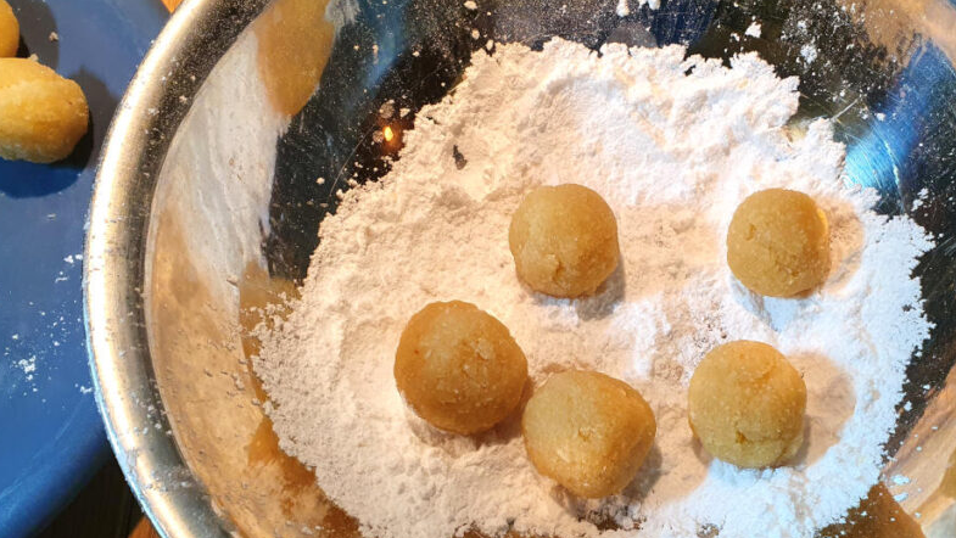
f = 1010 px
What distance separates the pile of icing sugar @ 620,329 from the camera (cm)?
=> ~24.3 cm.
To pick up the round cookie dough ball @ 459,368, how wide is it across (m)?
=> ~0.030 m.
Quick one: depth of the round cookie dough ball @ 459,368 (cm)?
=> ~21.6 cm.
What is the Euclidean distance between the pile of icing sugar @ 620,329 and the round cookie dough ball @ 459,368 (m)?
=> ~0.046 m.
